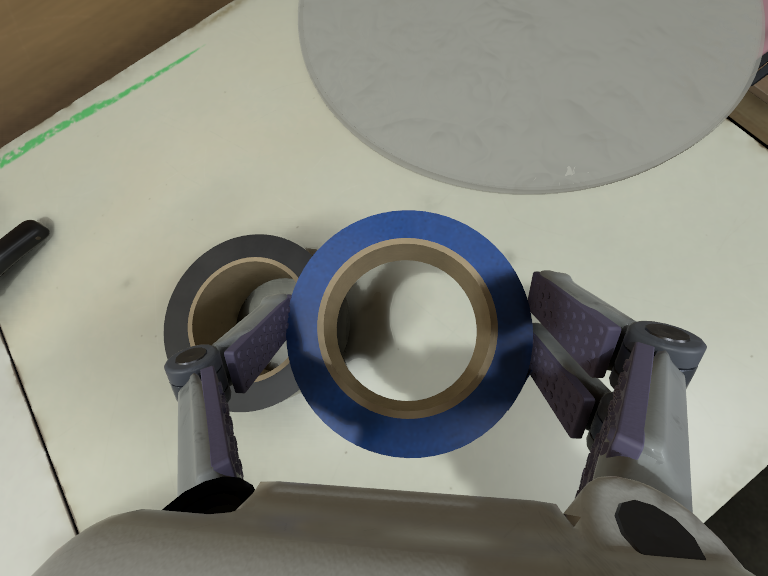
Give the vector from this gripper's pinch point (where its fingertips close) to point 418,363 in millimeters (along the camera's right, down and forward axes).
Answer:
(16, 44, 81)

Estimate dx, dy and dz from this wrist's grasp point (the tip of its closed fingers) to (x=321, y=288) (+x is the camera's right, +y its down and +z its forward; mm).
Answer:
(-40, -14, 3)

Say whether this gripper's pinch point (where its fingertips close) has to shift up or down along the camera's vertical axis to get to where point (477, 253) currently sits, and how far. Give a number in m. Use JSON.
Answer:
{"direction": "up", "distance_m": 0.030}

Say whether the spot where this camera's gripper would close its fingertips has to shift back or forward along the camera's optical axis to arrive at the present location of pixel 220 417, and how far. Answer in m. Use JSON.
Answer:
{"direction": "back", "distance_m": 0.063}

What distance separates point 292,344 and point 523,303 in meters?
0.107

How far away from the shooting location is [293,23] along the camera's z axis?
0.291 metres

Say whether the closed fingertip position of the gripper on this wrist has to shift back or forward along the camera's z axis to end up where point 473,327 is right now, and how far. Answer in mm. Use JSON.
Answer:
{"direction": "forward", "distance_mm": 84}

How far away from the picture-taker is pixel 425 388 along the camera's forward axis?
0.678 ft

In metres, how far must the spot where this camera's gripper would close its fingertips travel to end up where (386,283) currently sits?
0.098

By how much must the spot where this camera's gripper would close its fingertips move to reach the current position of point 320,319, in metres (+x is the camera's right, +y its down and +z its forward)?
(-0.040, 0.001, 0.000)

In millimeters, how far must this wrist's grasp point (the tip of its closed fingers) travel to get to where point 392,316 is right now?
91

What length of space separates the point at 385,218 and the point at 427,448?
0.105 metres

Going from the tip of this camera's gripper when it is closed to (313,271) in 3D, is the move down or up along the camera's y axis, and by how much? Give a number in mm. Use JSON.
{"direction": "up", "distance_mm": 22}

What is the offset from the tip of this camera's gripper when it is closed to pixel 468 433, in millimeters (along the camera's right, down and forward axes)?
(25, 46, -16)

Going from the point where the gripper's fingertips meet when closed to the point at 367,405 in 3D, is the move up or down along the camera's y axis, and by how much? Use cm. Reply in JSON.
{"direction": "down", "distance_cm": 3.7}

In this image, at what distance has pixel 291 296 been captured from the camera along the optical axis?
13.2 cm

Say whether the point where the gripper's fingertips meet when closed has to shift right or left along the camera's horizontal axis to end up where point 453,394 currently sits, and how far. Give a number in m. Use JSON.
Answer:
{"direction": "right", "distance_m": 0.021}

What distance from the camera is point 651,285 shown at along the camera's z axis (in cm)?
21.0

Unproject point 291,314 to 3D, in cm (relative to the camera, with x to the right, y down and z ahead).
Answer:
(-4.4, 1.3, 13.1)

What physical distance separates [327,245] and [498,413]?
0.354ft
